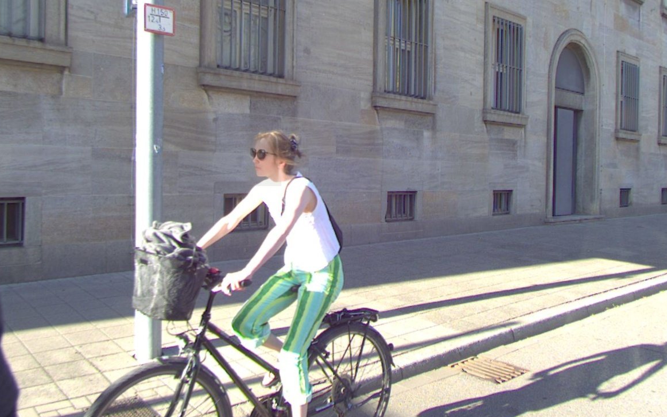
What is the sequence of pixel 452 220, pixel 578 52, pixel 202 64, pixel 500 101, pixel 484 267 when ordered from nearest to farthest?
pixel 202 64 → pixel 484 267 → pixel 452 220 → pixel 500 101 → pixel 578 52

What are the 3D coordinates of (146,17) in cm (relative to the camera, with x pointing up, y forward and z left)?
(133, 402, 136)

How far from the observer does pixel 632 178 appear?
17137mm

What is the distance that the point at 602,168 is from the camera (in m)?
15.7

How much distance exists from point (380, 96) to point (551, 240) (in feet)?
14.1

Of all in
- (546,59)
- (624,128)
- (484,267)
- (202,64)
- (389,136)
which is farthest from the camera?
(624,128)

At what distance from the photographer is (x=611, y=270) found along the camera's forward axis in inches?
333

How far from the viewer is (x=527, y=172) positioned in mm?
13235

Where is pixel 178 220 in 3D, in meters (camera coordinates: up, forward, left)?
(-0.05, 2.55, 0.70)

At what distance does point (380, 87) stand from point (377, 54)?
54cm

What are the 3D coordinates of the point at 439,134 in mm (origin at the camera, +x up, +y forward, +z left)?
(1379, 11050, -2053)

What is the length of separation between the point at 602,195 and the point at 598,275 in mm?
8710

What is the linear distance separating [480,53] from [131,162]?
7800 mm

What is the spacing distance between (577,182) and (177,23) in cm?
1409

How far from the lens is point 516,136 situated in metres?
12.9

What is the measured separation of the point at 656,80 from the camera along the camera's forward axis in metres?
18.2

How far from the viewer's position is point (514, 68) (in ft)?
42.5

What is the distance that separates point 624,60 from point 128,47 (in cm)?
1463

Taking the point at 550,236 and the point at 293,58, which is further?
the point at 550,236

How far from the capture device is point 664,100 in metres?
18.7

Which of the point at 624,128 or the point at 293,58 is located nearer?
the point at 293,58

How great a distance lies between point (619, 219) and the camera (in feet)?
51.1
